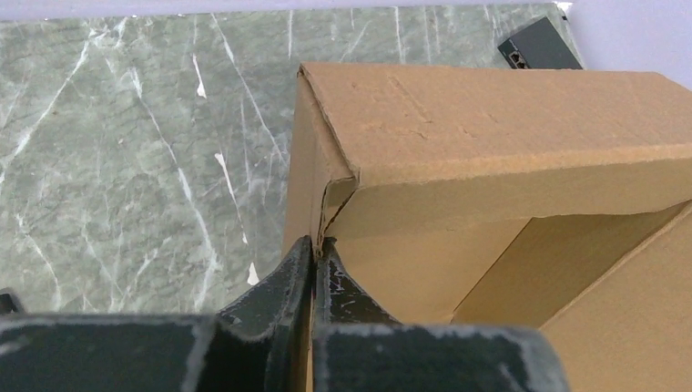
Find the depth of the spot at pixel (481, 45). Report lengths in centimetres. The camera is 56.9 cm from the spot at pixel (481, 45).
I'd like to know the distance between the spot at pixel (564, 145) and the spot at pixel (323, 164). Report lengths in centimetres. About 8.0 cm.
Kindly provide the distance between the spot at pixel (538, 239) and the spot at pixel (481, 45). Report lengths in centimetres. The distance is about 38.9 cm.
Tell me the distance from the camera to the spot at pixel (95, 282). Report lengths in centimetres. That's 31.7 cm.
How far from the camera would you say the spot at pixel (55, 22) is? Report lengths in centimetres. 35.9 cm.
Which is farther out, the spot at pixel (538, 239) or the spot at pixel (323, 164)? The spot at pixel (538, 239) sits farther back.
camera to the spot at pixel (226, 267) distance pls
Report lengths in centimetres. Looks like 35.9 cm.
